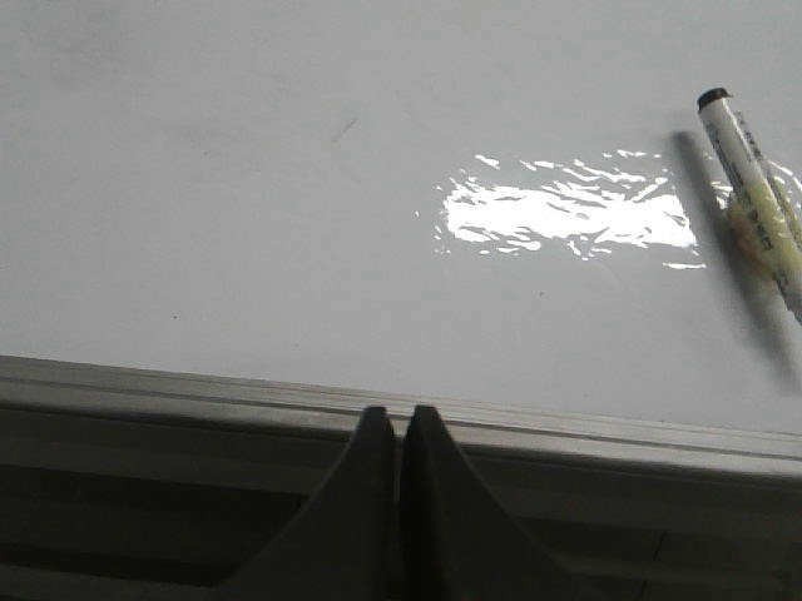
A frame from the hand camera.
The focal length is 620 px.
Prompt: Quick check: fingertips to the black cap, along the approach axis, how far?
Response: 19.8 centimetres.

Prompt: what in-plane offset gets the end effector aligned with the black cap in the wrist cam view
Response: Right by 14.7 centimetres / up by 4.9 centimetres.

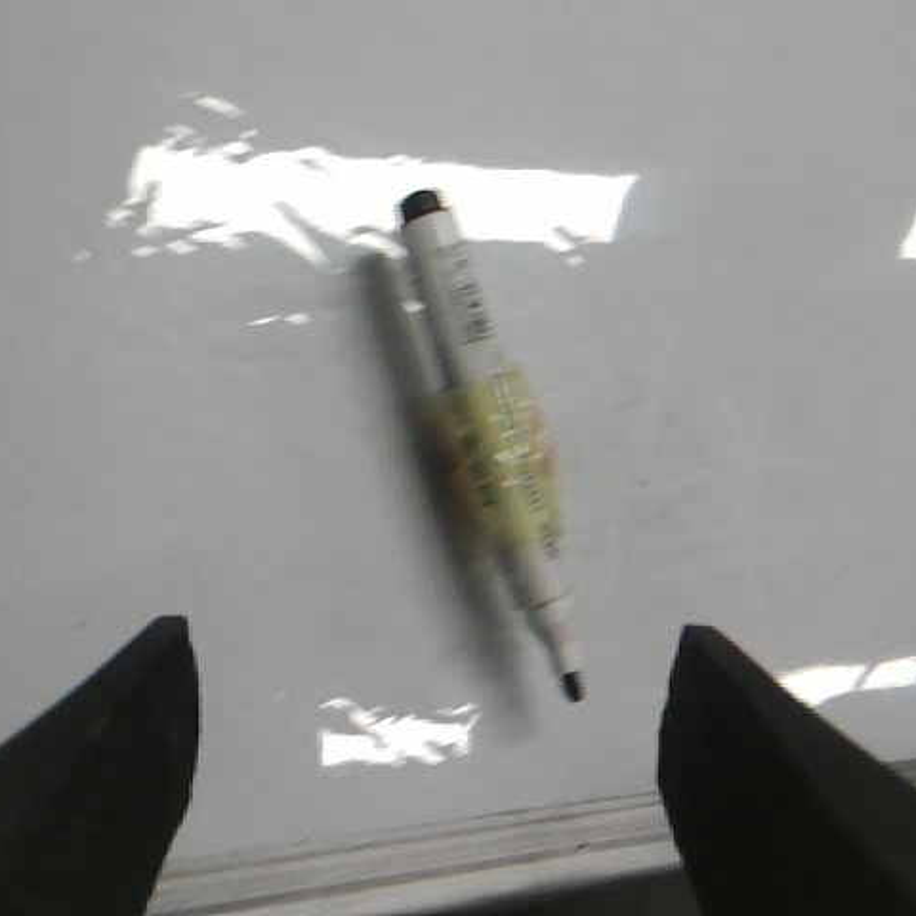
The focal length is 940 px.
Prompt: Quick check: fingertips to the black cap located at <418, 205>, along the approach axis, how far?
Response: 14.4 centimetres.

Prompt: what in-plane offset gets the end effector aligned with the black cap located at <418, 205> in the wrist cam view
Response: Left by 0.2 centimetres / up by 3.9 centimetres.

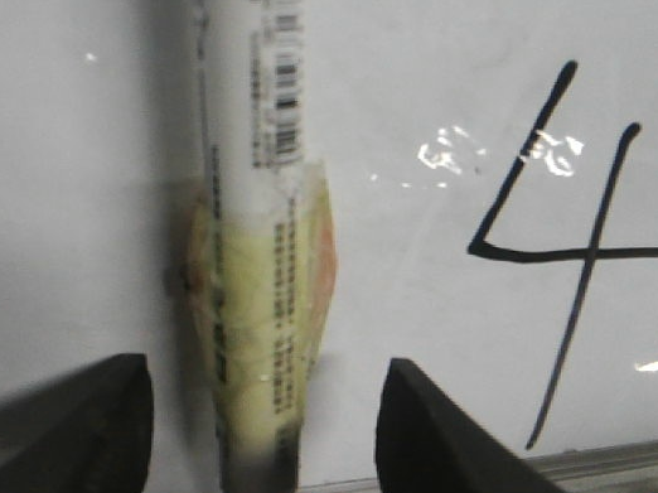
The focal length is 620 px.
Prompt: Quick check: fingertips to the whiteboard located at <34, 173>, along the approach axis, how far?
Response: 0.7 centimetres.

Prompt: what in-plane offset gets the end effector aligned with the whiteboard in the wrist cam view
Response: Left by 4.1 centimetres / up by 4.2 centimetres.

